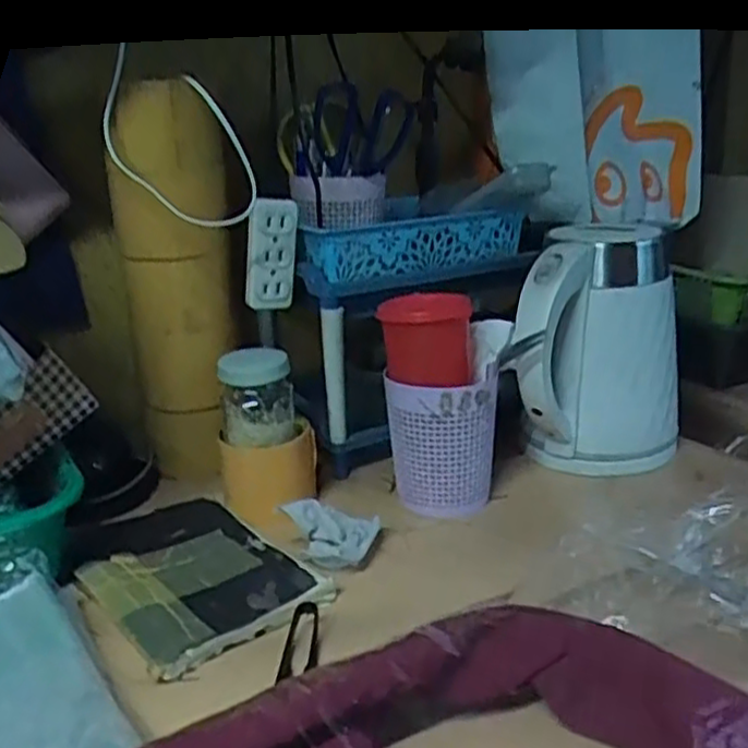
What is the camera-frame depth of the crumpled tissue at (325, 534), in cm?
60.9
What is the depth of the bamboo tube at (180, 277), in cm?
69.8
